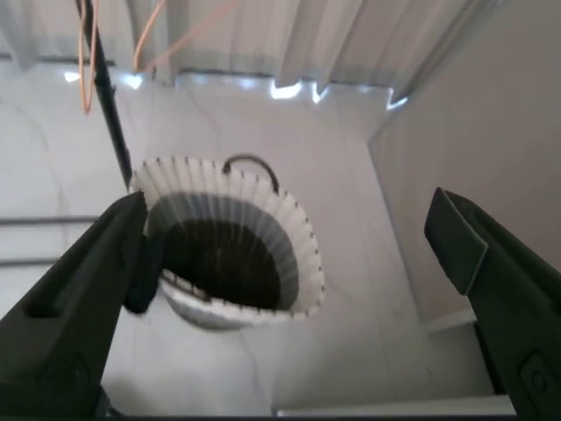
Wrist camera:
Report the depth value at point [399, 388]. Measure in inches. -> 49.5
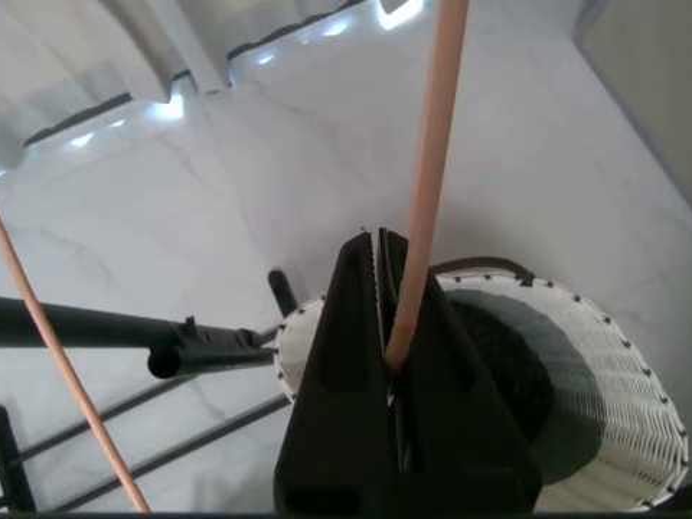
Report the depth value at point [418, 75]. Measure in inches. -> 45.8
